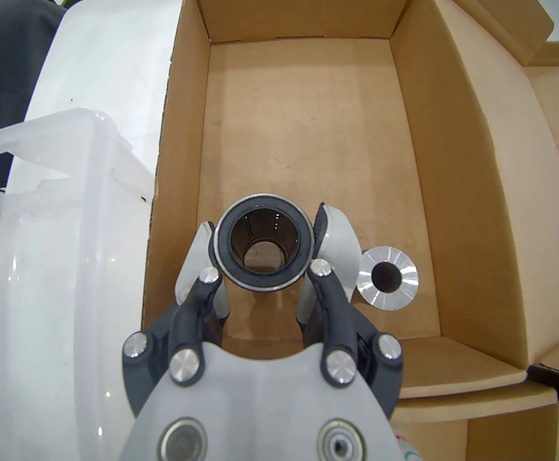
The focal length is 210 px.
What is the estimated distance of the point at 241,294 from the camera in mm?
173

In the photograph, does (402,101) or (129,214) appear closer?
(129,214)

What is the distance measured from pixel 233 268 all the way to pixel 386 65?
10.35 inches

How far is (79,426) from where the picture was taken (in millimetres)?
73

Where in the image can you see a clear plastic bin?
(66, 197)

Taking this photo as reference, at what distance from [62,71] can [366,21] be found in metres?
0.370

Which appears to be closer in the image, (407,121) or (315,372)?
(315,372)

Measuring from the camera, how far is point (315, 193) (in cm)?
18.9

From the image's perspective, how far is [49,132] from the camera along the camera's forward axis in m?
0.107

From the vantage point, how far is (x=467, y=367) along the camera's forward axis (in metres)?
0.109

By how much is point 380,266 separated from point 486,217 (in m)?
0.079

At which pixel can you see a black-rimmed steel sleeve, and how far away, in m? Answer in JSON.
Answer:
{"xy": [262, 283], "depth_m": 0.104}

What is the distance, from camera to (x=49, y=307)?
179mm

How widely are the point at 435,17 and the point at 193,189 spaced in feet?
0.832

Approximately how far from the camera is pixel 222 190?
0.193 m

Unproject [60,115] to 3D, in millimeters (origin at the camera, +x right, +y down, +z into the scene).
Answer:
(-113, -57, 102)

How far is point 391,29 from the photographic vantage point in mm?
209

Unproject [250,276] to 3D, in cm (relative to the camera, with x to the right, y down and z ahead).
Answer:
(-1.2, 2.7, 10.5)

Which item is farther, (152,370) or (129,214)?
(129,214)

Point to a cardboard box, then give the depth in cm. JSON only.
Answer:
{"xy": [305, 122], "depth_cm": 20.3}
